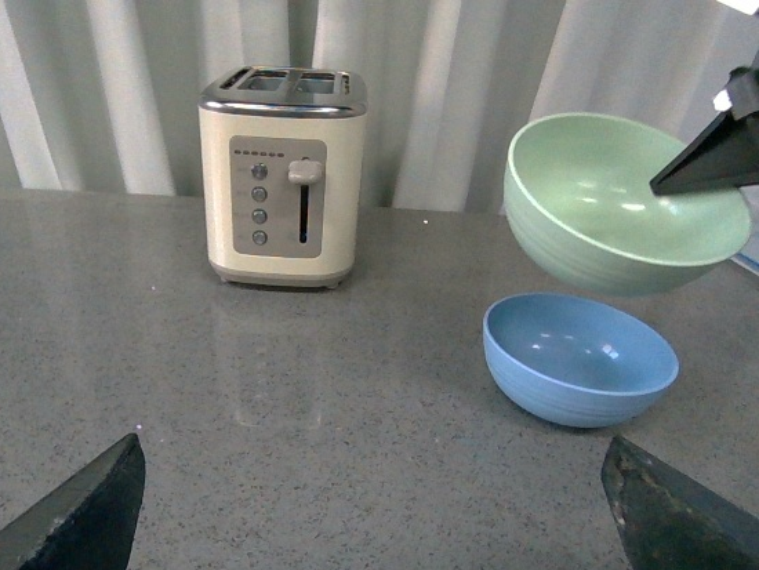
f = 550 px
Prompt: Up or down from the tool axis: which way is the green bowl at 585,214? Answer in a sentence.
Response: Shift down.

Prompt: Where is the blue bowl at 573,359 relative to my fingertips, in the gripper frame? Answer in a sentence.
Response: Go 8.0 inches to the right, 6.7 inches down and 12.0 inches forward.

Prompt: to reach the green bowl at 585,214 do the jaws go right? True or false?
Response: True.

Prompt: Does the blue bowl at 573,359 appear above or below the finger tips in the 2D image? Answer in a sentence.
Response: In the 2D image, the blue bowl at 573,359 is above the finger tips.

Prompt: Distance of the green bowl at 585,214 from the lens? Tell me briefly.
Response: Around 15.1 inches.

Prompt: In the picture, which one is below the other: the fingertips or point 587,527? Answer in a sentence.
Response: In the picture, point 587,527 is below the fingertips.

